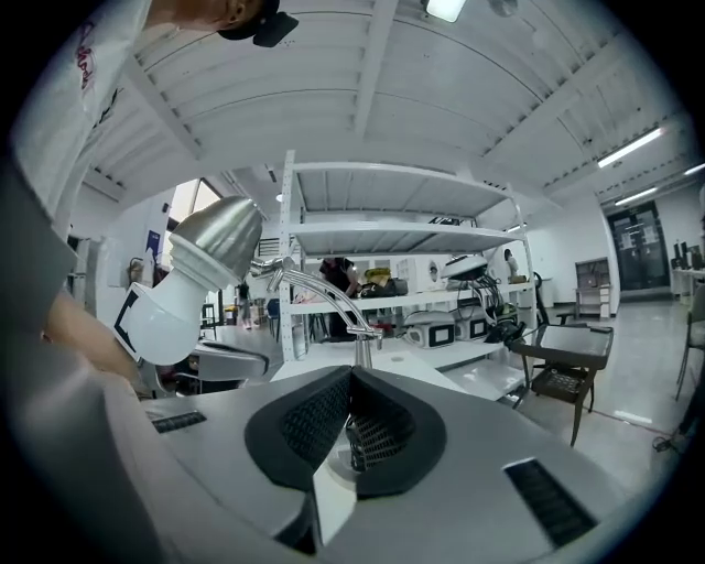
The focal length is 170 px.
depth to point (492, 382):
1.069 m
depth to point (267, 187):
4.891 m
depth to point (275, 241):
6.617 m
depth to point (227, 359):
0.142 m
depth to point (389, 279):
1.112 m
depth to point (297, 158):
1.465 m
